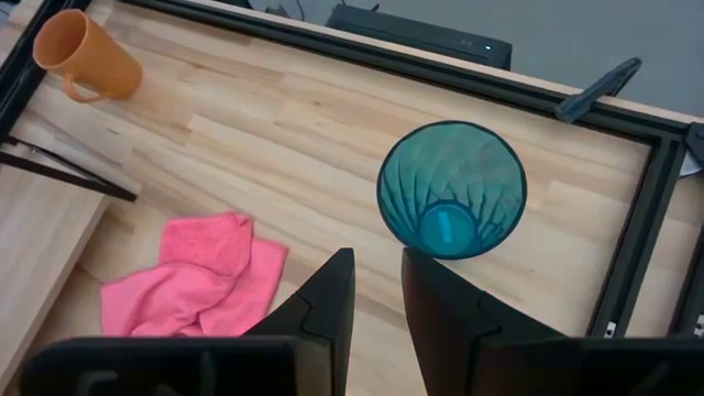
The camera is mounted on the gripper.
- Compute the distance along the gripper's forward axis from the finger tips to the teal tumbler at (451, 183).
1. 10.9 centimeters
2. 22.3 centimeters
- 2
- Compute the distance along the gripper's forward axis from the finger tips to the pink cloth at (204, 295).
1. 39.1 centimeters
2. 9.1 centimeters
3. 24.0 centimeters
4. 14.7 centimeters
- 3
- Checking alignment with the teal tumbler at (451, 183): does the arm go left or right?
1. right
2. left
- 1
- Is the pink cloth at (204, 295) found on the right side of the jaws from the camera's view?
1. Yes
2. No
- 2
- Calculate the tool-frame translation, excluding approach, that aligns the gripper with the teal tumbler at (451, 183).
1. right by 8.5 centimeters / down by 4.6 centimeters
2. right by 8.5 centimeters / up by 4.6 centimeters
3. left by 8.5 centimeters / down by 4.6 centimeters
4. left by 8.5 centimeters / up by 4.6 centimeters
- 1
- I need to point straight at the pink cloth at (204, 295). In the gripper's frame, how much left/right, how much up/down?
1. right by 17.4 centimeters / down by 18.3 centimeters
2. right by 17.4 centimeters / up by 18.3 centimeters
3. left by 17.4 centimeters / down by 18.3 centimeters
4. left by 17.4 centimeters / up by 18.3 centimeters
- 3
